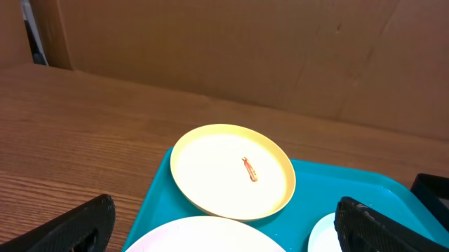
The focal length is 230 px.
### how far forward along the approach axis is the turquoise tray seen at <326, 182> relative to the finger tips
22.9 centimeters

### What's the lateral misalignment of the turquoise tray seen at <326, 182> relative to the jaws?
Right by 16.9 centimeters

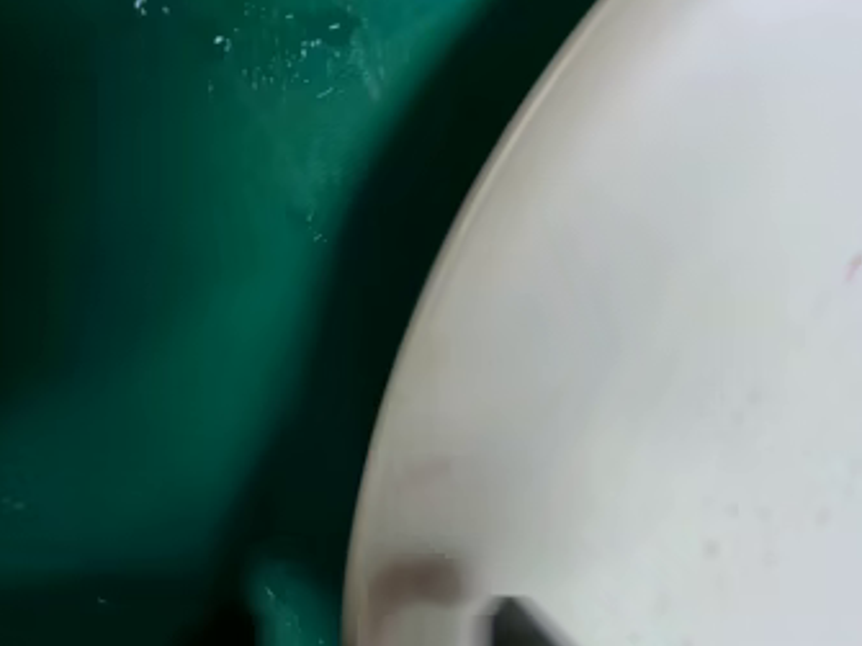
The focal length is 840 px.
### how far forward along the approach axis is the white plate seen at <822, 230> relative to the finger tips
3.4 centimeters

### What's the lateral misalignment of the white plate seen at <822, 230> relative to the jaws?
Right by 6.0 centimeters

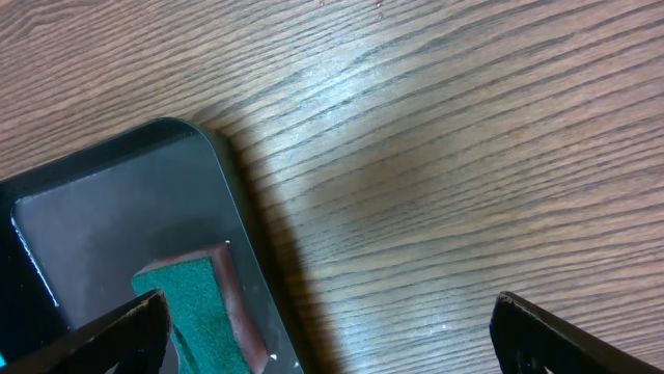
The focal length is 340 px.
### how far forward along the approach axis is the sponge seen at <218, 342> relative to the finger tips
7.6 centimeters

### What's the lateral misalignment of the black tray seen at <139, 201> relative to the jaws?
Left by 12.8 centimeters

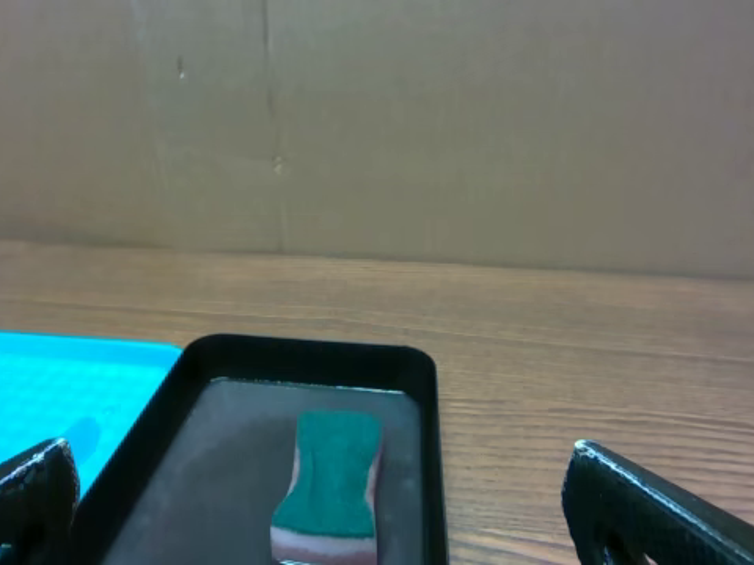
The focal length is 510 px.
### how far forward along the approach axis is the green-faced sponge seen at <324, 517> relative to the finger tips
11.7 centimeters

### What's the lateral misalignment of the wet black tray seen at <187, 492> relative to the jaws?
Left by 8.1 centimeters

